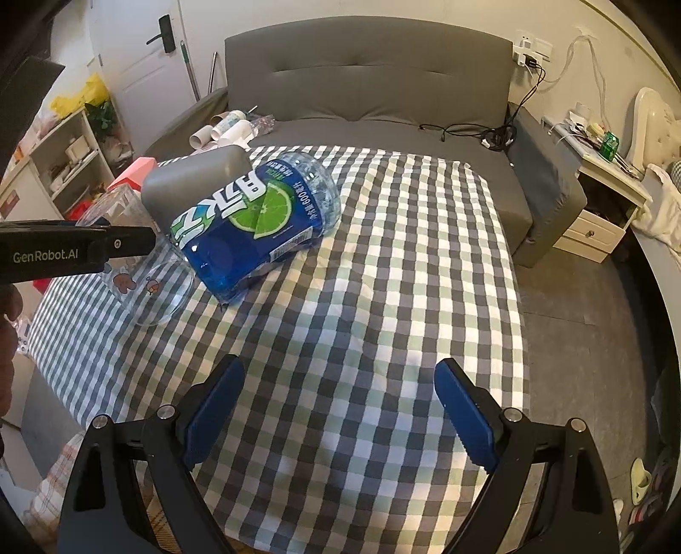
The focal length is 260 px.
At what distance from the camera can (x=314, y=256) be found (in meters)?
0.199

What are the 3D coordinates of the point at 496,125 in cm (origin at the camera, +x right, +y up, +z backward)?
(57.9, 59.9, -71.1)

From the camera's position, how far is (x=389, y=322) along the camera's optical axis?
166mm

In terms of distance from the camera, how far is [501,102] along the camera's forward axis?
645 millimetres

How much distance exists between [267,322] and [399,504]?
13.9cm

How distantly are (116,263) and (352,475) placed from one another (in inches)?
7.81

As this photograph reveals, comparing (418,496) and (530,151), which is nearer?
(418,496)

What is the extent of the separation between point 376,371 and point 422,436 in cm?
4.7

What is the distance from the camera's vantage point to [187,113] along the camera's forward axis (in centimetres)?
76.1

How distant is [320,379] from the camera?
145 millimetres

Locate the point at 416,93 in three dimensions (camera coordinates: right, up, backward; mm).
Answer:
(272, 695, -734)

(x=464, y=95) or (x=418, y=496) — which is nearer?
(x=418, y=496)

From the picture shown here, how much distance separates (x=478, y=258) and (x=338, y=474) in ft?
0.605

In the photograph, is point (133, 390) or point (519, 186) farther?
point (519, 186)

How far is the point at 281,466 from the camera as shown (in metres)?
0.117

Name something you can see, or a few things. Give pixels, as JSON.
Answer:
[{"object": "cup", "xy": [140, 273]}]

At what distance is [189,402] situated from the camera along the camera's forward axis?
7.0 cm

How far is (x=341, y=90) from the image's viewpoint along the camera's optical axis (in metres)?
0.792
